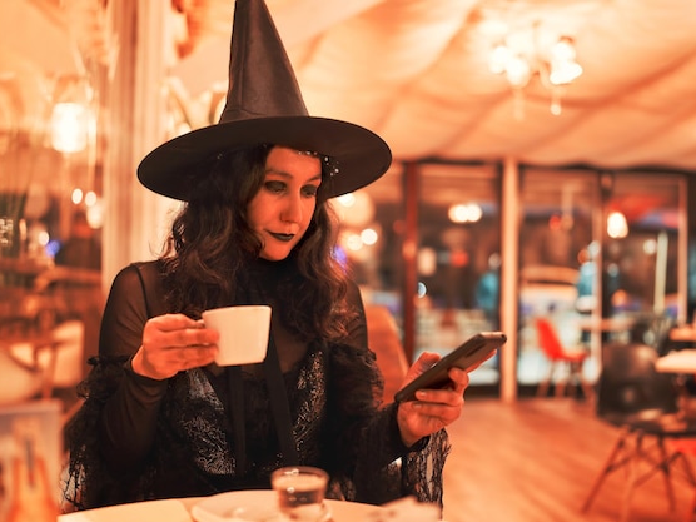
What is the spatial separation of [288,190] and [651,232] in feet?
26.7

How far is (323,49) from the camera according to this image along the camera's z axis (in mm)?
4221

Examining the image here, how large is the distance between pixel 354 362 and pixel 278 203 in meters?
0.45

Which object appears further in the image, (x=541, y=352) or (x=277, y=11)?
(x=541, y=352)

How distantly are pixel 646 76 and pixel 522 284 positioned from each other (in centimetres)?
392

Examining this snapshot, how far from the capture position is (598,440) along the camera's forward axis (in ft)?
19.3

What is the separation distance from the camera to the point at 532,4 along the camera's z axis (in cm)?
371

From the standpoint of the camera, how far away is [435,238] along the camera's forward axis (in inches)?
333

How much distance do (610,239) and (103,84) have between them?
7.25 metres

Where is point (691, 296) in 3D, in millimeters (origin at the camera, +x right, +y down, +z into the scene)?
(4298, 438, 8618)

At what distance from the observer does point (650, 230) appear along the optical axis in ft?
28.5

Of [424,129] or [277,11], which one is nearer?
[277,11]

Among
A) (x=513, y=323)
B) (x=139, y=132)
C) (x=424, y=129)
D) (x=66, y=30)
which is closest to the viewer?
(x=66, y=30)

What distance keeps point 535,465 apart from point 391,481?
3825 millimetres

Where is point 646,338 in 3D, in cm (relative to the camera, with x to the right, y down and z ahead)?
(329, 85, 759)

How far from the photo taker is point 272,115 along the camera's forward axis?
5.09ft

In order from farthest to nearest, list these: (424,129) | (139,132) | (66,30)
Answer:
1. (424,129)
2. (139,132)
3. (66,30)

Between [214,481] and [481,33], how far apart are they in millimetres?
3329

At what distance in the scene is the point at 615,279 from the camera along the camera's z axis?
27.8 ft

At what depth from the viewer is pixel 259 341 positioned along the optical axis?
3.68 feet

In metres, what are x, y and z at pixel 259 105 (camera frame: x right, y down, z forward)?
(-0.20, -0.35, 1.56)

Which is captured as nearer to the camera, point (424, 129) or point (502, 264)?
point (424, 129)

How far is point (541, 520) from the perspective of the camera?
3.79 metres
